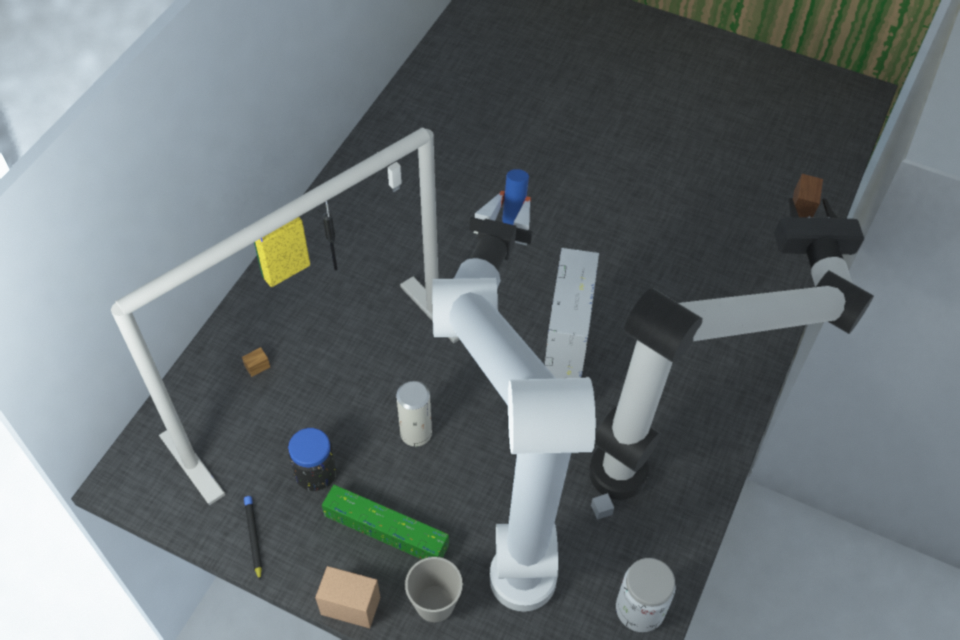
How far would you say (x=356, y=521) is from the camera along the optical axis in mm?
1726

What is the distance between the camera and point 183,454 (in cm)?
176.1

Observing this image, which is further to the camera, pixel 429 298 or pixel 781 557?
pixel 781 557

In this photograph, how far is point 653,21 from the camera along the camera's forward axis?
245.3cm

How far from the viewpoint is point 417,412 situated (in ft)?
5.732

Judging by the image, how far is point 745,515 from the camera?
2.594 m

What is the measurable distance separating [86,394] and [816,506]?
1.696 meters

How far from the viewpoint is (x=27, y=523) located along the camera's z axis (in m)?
2.564

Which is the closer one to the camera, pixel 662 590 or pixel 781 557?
pixel 662 590

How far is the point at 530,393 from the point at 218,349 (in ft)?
3.153

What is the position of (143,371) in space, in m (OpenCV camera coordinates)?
(-0.477, 0.073, 1.550)

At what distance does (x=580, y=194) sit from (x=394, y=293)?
17.01 inches

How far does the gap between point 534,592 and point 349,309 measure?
63.6cm

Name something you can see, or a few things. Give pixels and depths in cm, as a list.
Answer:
- block (256, 362): 190.2 cm
- jar (312, 459): 171.9 cm

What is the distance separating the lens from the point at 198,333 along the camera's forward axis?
1.970m

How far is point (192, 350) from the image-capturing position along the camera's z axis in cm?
194.9

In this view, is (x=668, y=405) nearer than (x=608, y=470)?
No

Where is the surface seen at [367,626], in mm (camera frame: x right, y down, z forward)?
(-171, 466, 1665)
